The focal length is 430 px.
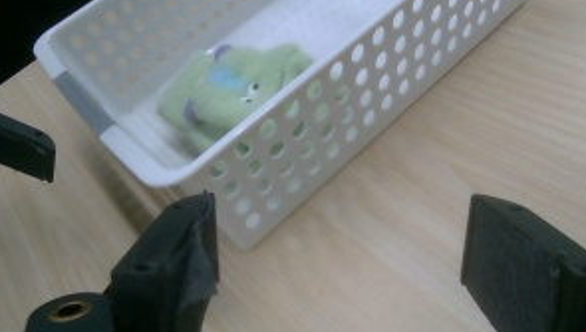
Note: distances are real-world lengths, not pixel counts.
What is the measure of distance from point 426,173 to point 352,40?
0.288 feet

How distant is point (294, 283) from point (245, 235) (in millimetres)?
37

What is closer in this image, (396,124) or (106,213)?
(396,124)

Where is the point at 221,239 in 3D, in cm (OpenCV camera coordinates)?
(-4.3, 4.4, 25.8)

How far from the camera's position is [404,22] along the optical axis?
0.223m

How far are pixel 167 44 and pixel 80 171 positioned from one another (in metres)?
0.124

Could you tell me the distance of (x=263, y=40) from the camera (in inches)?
14.70

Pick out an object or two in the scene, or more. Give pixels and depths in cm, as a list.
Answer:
- basket [328, 104]: 21.8 cm

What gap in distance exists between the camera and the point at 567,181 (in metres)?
0.214

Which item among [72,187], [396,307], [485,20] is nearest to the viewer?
[396,307]

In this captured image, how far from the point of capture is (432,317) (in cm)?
19.3

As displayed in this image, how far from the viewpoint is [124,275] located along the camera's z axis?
66 millimetres

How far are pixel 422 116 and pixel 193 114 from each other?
5.63 inches

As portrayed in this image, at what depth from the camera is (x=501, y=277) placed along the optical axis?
0.084 meters

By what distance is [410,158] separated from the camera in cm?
25.2

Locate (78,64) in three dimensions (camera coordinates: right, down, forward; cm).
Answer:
(-15.8, -7.4, 32.4)

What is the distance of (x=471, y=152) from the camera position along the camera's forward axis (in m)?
0.241

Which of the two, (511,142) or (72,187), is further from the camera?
(72,187)
